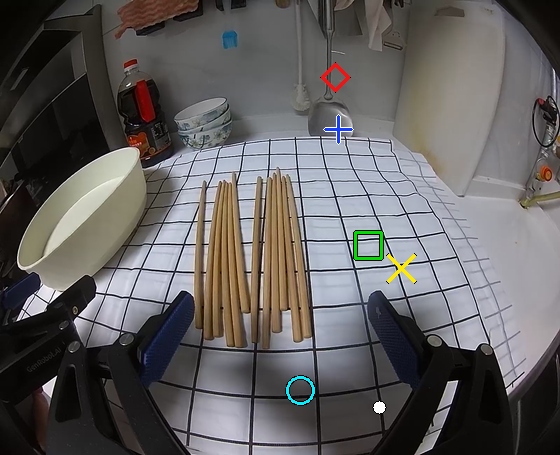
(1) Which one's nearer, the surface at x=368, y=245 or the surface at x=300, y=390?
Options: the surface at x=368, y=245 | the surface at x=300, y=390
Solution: the surface at x=300, y=390
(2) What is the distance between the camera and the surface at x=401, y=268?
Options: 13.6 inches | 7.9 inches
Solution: 7.9 inches
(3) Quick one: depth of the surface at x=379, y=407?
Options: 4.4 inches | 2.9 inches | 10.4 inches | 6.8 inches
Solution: 4.4 inches
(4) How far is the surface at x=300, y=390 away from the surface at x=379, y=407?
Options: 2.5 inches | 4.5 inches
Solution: 2.5 inches
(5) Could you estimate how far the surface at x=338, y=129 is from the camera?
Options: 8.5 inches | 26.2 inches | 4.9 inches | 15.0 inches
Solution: 15.0 inches
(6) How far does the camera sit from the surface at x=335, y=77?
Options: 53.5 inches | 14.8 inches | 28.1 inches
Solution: 14.8 inches
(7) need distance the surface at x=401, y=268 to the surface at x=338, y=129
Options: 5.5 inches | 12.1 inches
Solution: 12.1 inches
